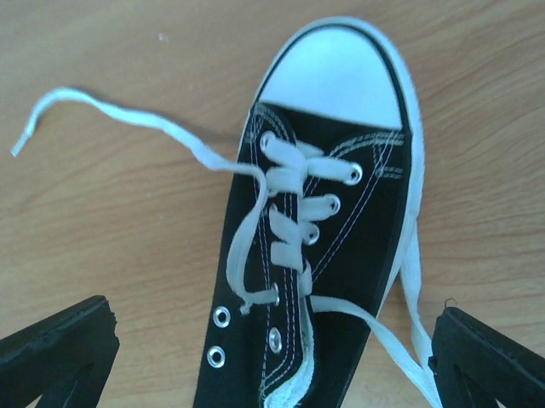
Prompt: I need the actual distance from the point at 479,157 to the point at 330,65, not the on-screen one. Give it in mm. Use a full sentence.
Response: In the real scene, the point at 479,157 and the point at 330,65 are separated by 89 mm, point to point.

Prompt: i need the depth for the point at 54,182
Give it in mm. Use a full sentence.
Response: The camera sees the point at 54,182 at a depth of 230 mm.

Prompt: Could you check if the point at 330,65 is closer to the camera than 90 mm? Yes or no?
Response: No.

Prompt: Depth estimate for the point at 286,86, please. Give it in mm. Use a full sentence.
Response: The range from the camera to the point at 286,86 is 159 mm.

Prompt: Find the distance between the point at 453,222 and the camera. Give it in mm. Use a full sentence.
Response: From where the picture was taken, the point at 453,222 is about 166 mm away.

